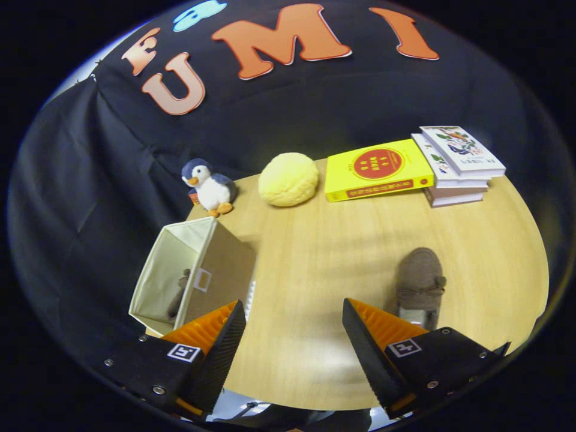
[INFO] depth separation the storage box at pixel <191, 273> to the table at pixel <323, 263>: 0.120 metres.
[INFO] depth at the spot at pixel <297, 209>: 0.513 metres.
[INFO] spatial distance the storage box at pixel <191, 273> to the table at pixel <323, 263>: 0.251 metres.
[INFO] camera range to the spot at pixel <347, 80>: 0.413 metres.
